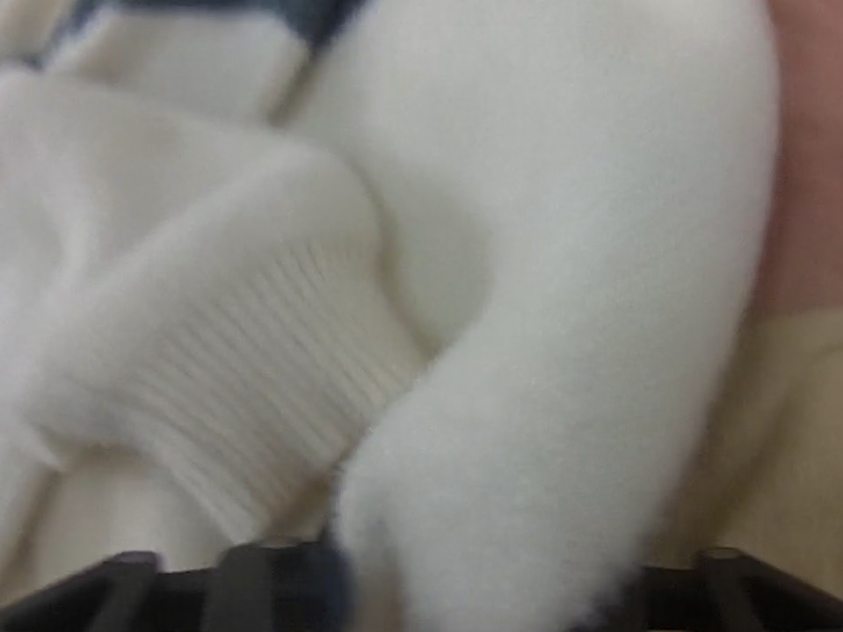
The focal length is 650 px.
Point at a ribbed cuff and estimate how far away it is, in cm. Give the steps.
Position in the image: (272, 381)
Endpoints: (174, 477), (372, 270)
Apparent size = √((372 − 174)² + (477 − 270)²) = 286 px
Actual size ≈ 7.3 cm
Depth = focal length × actual size ÷ apparent size = 650 × 7.3 ÷ 286 = 16.6 cm
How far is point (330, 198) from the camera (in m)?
0.156
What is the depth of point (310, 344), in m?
0.156
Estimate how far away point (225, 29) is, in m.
0.213
